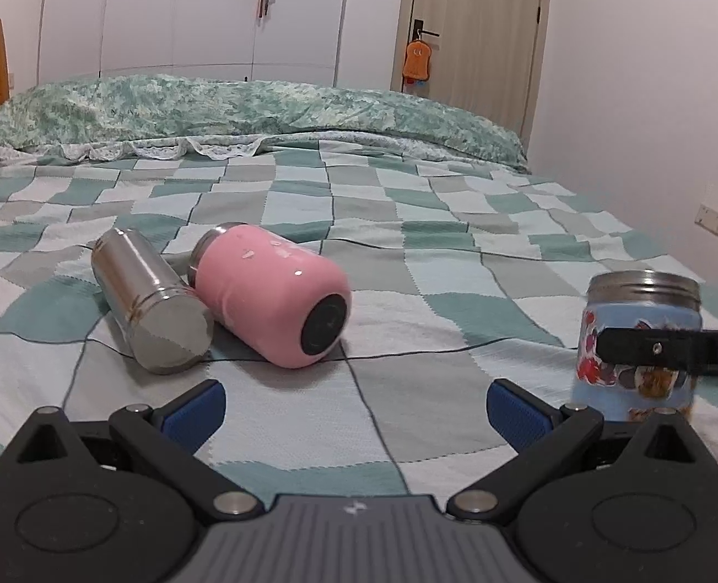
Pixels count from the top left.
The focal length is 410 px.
Give the depth of the steel cylinder at (150, 311) relative to the camera. (in mm) Roughly is fine.
Answer:
The camera sees the steel cylinder at (150, 311) at a depth of 237 mm.
Give the depth of the toppled pink flask at (271, 294) relative to the camera. (in mm) Roughly is fine.
Answer:
The camera sees the toppled pink flask at (271, 294) at a depth of 254 mm.
Give the depth of the green-and-grey checked blanket at (414, 266) relative to the camera. (in mm) Roughly is fine.
Answer:
The camera sees the green-and-grey checked blanket at (414, 266) at a depth of 455 mm.
Give the depth of the point at (436, 112) relative to the camera. (in mm) Roughly is fine.
Answer:
The camera sees the point at (436, 112) at a depth of 1078 mm.
